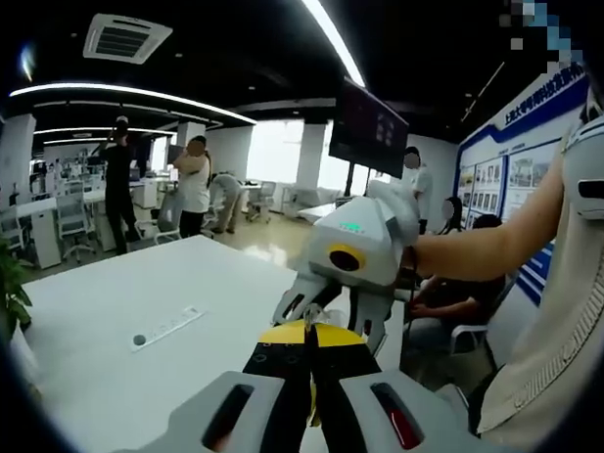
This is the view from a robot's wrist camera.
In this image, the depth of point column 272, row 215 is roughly 18 feet.
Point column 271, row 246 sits 11 feet from the camera.
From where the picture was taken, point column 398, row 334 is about 2 feet away.
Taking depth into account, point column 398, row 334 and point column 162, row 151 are 24 feet apart.
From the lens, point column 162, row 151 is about 17 feet away.
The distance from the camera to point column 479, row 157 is 7 feet.
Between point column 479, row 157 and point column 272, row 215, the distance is 16 feet.
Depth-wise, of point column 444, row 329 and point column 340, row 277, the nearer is point column 340, row 277.
